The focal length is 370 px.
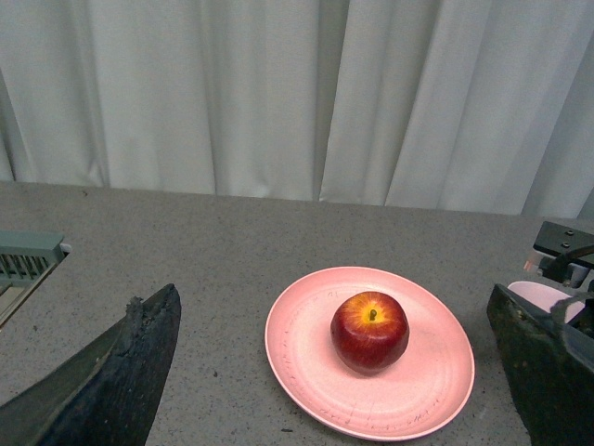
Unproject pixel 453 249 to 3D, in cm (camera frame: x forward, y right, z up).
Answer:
(60.9, 25.9, -3.4)

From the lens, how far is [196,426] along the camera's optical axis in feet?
1.127

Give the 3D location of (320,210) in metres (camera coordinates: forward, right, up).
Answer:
(0.685, 0.045, 0.033)

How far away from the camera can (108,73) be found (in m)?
0.599

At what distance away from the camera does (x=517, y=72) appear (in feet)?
1.868

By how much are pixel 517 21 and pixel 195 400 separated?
0.657m

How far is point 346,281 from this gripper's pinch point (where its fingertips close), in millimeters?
403

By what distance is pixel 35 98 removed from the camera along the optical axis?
0.625m

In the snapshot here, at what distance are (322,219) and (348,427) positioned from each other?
1.238ft

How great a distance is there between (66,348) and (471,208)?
0.690m

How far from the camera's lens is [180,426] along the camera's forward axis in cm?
34.4

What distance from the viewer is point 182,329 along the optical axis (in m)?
0.439

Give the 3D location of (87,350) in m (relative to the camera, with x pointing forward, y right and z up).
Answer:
(0.072, -0.041, -0.024)

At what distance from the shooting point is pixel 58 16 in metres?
0.569

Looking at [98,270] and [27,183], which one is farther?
[27,183]

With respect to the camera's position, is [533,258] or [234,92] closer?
[533,258]

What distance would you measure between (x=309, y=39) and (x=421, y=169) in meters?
0.292

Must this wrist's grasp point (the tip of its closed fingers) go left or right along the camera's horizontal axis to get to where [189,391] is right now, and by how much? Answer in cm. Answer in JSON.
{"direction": "left", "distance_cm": 11.8}

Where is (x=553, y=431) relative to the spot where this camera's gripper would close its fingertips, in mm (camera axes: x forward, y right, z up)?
(-26, 43, -24)

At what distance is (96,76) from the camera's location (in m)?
0.605

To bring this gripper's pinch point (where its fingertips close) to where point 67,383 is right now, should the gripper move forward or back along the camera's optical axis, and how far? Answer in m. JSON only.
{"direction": "back", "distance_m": 0.037}

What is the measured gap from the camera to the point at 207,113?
0.633 metres

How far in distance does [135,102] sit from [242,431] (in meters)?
0.540

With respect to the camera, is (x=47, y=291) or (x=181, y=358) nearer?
(x=181, y=358)

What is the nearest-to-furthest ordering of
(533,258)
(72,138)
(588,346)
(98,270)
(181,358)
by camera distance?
1. (588,346)
2. (533,258)
3. (181,358)
4. (98,270)
5. (72,138)

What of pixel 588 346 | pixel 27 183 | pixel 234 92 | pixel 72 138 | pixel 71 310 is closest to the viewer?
pixel 588 346

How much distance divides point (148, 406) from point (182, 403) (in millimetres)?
319
